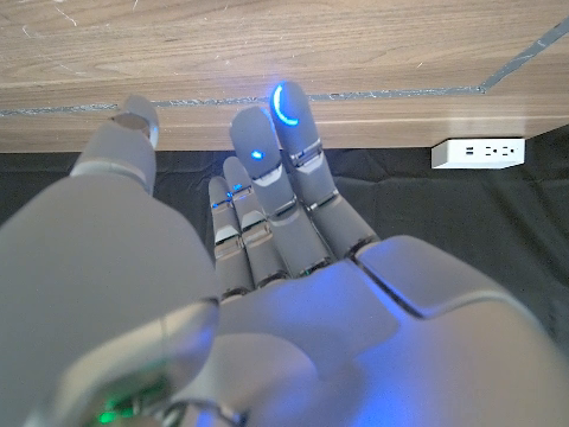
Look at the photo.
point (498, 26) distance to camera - 0.245 meters.
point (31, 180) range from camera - 0.691 meters.
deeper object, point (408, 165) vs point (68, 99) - Point (408, 165).
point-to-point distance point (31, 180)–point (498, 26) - 0.994 meters.
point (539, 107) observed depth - 0.406 meters.
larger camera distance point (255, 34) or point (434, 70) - Point (434, 70).
